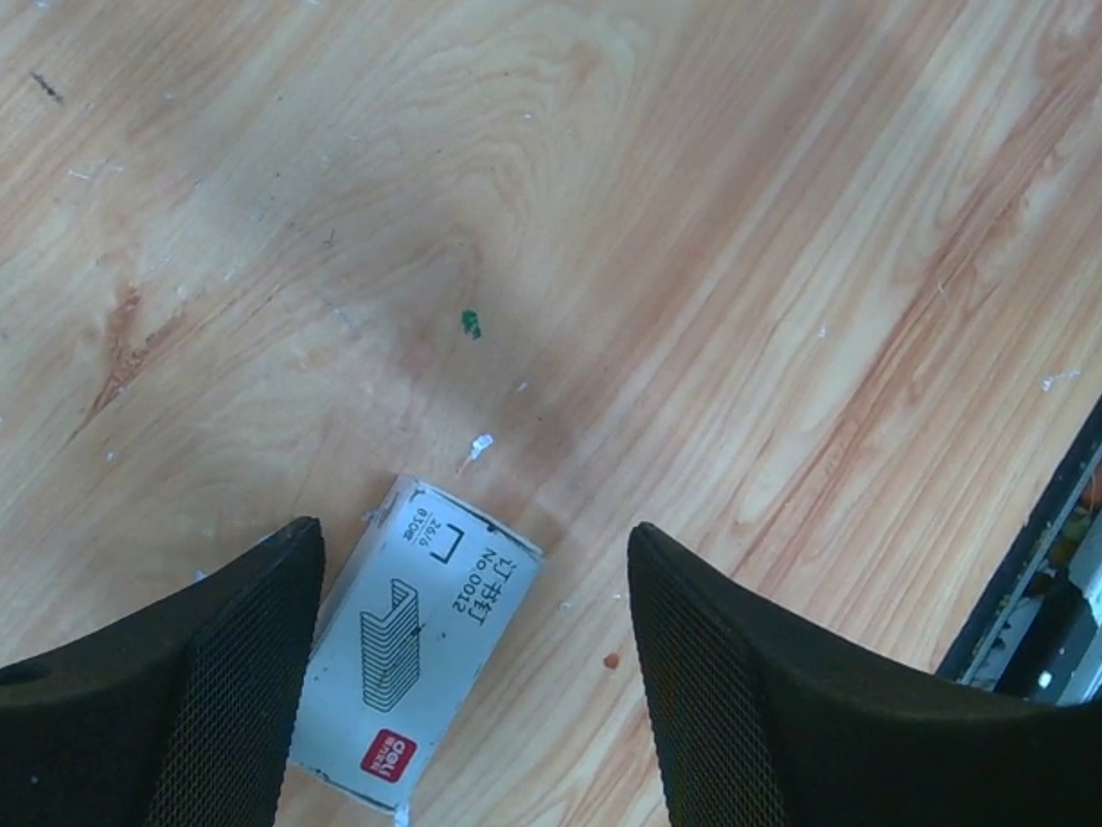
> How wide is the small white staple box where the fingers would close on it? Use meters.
0.031
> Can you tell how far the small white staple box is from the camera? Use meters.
0.142
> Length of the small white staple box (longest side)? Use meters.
0.055
